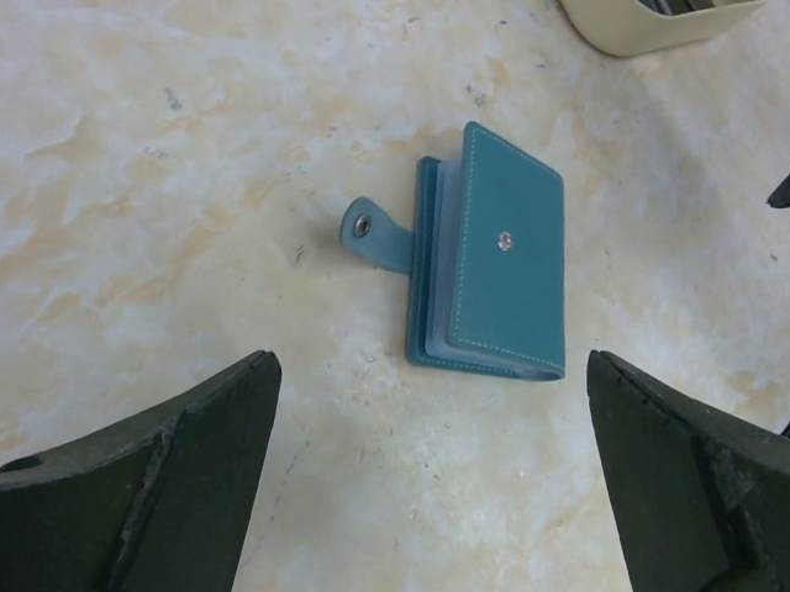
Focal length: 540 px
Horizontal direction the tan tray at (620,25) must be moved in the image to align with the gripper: left.
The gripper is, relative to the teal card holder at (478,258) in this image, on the left.
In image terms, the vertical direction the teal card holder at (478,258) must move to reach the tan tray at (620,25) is up.
